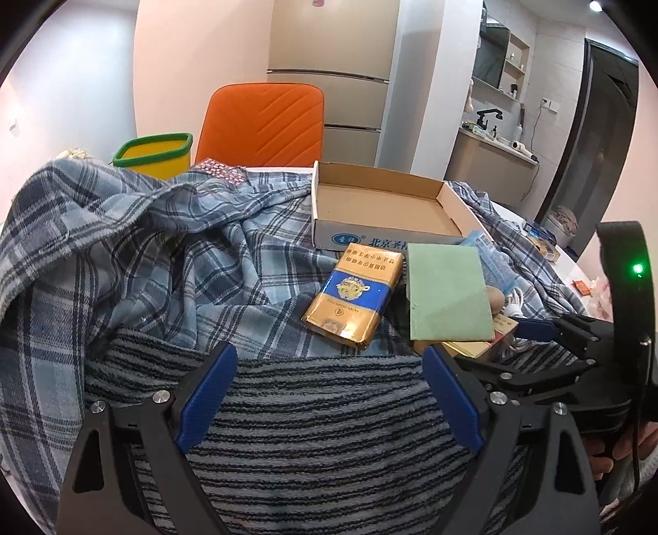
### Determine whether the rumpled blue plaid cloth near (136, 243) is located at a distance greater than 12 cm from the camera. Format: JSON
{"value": true}

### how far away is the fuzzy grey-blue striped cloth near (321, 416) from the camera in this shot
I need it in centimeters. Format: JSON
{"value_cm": 11.9}

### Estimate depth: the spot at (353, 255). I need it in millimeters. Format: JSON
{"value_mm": 221}

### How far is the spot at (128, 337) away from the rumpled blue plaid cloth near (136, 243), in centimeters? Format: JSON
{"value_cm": 10.1}

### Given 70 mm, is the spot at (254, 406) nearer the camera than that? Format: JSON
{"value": false}

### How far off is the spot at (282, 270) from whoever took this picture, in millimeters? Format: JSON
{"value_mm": 255}

